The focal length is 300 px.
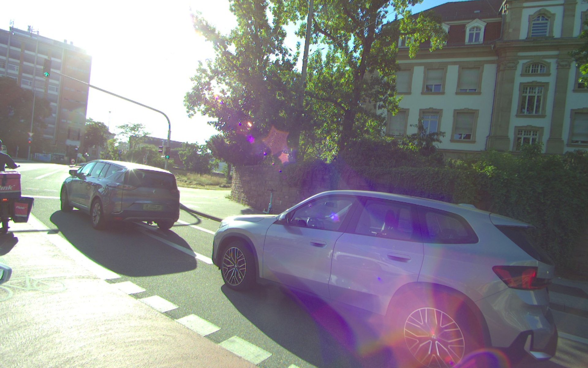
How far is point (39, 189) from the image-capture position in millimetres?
14320

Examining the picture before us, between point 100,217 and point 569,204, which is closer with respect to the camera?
point 100,217

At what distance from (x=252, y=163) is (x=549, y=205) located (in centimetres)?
1615

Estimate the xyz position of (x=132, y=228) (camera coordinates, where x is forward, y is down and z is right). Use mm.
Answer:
(8102, 930, -4364)

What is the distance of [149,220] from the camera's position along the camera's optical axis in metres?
7.22

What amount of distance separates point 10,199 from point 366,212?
633 cm

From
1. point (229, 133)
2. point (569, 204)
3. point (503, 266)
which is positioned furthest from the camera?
point (229, 133)

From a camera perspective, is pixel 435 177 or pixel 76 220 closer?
pixel 76 220

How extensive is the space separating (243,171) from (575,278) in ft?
52.7

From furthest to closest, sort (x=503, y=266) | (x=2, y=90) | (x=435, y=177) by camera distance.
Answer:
(x=2, y=90) > (x=435, y=177) > (x=503, y=266)

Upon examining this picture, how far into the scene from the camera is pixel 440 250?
293 centimetres

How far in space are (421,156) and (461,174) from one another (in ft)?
8.00

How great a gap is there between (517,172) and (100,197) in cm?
1085

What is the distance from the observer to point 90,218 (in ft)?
28.4

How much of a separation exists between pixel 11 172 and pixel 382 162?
33.2ft

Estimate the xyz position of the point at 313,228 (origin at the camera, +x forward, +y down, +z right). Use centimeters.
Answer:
(377, 44, 22)

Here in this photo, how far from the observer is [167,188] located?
759 centimetres

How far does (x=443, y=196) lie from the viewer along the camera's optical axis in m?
9.26

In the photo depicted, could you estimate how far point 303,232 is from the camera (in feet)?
12.3

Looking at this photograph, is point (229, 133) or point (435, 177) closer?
point (435, 177)

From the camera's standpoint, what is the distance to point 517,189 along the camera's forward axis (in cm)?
812

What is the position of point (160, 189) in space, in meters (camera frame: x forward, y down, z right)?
(7.45, -0.06, -3.33)

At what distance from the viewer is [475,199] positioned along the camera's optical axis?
8608 mm
